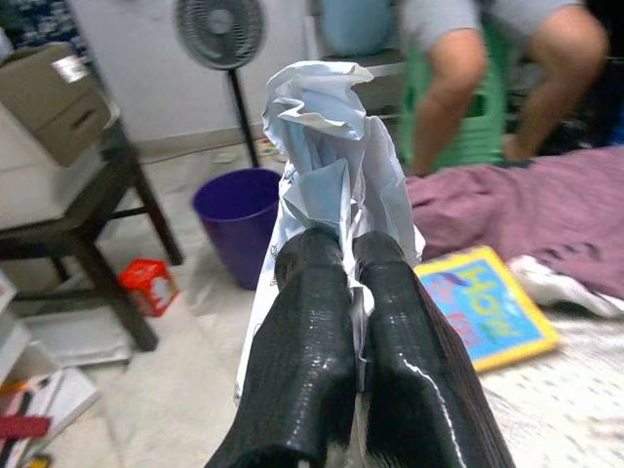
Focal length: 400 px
Seen from the camera, pixel [76, 398] lies at a depth of 928 mm.
In this image, pixel [253, 50] is behind pixel [328, 237] by roughly 1014 mm.
Between the glossy book cover at [487, 307] and pixel [398, 306], the greater distance from the camera belongs to the glossy book cover at [487, 307].
The camera is separated from pixel [19, 407] by 909 mm.
